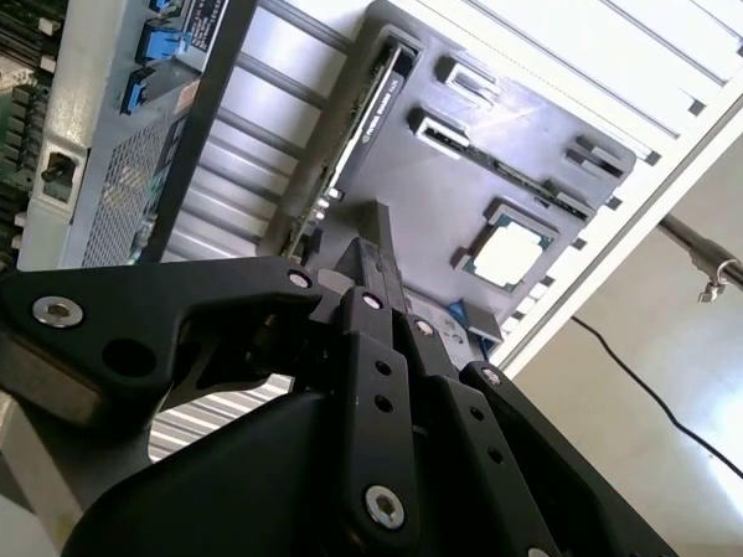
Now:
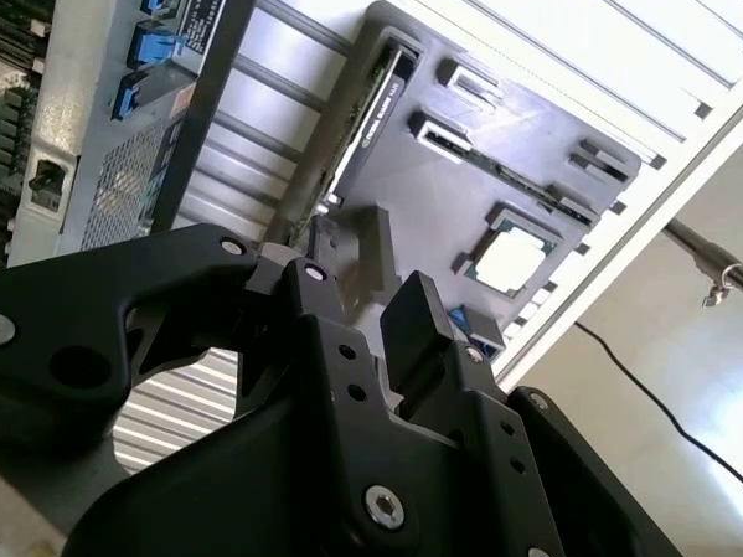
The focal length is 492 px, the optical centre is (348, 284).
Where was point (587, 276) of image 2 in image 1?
[583, 270]
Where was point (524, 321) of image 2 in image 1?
[521, 316]
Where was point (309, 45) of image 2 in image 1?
[310, 43]
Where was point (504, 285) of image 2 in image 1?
[501, 280]
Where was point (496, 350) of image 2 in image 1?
[494, 343]
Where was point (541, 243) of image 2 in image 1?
[538, 238]
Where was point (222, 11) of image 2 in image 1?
[225, 10]
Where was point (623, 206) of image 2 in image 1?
[618, 201]
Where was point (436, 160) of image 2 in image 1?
[434, 156]
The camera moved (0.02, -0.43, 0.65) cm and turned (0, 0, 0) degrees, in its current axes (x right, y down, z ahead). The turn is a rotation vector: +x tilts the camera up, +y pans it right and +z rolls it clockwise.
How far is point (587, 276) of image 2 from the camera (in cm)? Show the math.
Same point in image 1: (583, 270)
Lens distortion: small
With the camera's turn undone = (583, 270) rotated by (0, 0, 0) degrees = (583, 270)
Parallax in y = 270 - 276 = -6 px, too small to triangulate
Estimated depth ≈ 39.9 cm
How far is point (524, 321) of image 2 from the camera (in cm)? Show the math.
Same point in image 1: (521, 316)
Lens distortion: small
With the camera's turn undone = (521, 316) rotated by (0, 0, 0) degrees = (521, 316)
Parallax in y = 316 - 321 = -5 px, too small to triangulate
Estimated depth ≈ 42.1 cm
